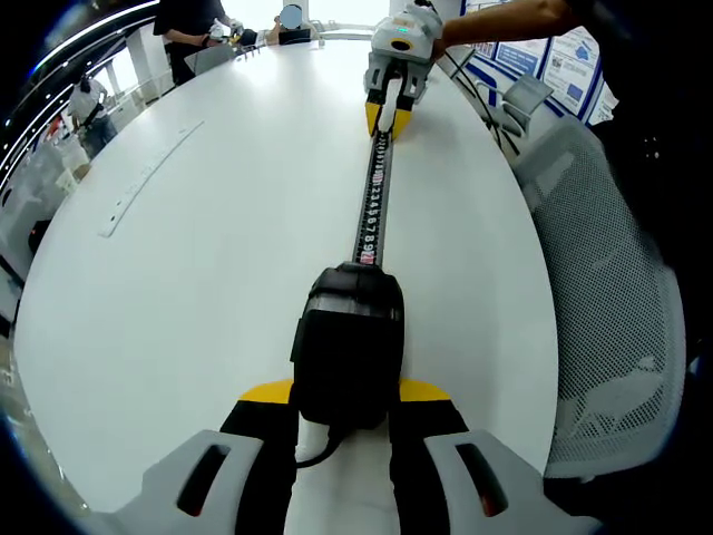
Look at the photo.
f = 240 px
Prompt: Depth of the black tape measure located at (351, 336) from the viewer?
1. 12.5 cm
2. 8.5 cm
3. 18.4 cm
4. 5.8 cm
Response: 2. 8.5 cm

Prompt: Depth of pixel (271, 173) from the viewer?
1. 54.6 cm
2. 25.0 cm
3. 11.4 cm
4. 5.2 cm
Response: 2. 25.0 cm

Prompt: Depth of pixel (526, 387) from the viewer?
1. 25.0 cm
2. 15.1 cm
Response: 2. 15.1 cm

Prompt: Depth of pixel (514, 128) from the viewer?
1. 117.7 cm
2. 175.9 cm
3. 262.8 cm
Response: 1. 117.7 cm

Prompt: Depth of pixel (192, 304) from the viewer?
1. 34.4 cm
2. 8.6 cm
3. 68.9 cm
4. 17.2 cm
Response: 4. 17.2 cm

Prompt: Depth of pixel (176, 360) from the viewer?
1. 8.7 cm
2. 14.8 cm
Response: 2. 14.8 cm

